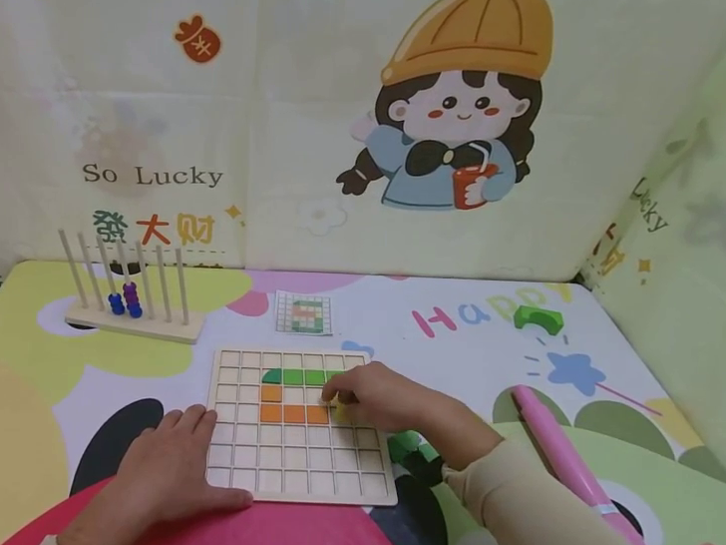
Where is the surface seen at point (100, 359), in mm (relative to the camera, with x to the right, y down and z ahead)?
(-364, 138, 591)

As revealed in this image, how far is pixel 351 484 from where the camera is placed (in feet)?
1.789

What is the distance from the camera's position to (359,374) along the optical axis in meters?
0.530

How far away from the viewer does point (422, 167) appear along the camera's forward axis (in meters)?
0.714

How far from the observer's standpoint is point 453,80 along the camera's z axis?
63.5cm

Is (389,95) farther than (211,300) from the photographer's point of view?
No

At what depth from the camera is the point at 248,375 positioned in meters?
0.622

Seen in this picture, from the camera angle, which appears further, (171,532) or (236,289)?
(236,289)

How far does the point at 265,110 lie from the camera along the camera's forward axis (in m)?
0.614

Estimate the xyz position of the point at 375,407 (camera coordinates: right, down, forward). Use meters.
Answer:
(0.011, 0.159, 0.511)

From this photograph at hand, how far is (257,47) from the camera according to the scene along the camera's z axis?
1.839ft

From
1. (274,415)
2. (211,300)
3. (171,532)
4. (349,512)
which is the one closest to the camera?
(171,532)

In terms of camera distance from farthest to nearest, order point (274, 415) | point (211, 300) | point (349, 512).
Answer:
point (211, 300)
point (274, 415)
point (349, 512)

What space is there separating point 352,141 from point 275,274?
286 mm

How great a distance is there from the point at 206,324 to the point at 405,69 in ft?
1.582

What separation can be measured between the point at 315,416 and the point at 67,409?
0.316 meters

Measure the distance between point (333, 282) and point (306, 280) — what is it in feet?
0.155

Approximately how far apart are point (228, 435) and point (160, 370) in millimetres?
142

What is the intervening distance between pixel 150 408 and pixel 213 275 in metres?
0.281

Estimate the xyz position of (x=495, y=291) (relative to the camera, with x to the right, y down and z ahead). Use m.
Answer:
(0.217, 0.035, 0.853)

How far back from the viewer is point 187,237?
0.736 m

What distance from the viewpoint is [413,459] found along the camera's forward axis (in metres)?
0.576

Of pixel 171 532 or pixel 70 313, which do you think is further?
pixel 70 313
